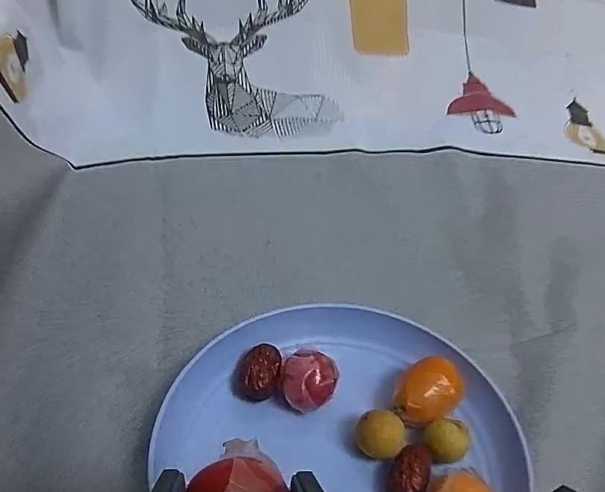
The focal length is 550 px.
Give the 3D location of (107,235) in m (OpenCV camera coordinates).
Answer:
(-0.141, -0.010, 0.384)

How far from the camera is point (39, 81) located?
445mm

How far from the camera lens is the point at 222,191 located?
0.44 metres

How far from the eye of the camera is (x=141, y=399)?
28.9cm

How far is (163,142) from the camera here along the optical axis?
1.559 ft

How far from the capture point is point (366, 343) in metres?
0.33

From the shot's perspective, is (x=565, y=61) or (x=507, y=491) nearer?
(x=507, y=491)

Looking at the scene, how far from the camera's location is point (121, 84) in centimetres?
50.3

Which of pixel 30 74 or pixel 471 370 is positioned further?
pixel 30 74

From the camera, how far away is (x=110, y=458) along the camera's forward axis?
257 mm

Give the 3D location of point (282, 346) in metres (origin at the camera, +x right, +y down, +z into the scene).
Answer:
(-0.011, 0.059, 0.319)

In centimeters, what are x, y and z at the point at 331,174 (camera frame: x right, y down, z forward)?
(2.5, -6.2, 46.8)

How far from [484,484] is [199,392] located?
0.520ft

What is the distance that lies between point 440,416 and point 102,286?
228mm

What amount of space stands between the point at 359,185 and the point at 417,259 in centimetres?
8.9

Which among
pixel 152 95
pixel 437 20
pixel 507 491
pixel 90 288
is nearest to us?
pixel 507 491

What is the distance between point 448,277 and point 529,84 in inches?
12.63

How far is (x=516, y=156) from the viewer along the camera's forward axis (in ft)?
1.73

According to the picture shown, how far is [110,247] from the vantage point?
37.5 centimetres

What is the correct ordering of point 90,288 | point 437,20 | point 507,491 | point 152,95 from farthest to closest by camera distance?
point 437,20 > point 152,95 > point 90,288 > point 507,491

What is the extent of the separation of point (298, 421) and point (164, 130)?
303 mm

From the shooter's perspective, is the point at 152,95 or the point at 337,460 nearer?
the point at 337,460

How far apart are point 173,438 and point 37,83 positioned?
35.0 cm
